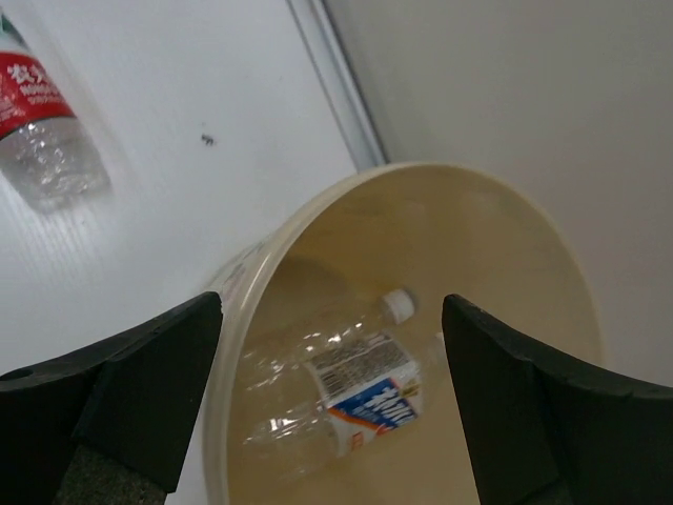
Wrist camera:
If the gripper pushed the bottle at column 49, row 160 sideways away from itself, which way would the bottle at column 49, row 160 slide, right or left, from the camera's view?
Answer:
left
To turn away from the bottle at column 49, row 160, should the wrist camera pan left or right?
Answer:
right
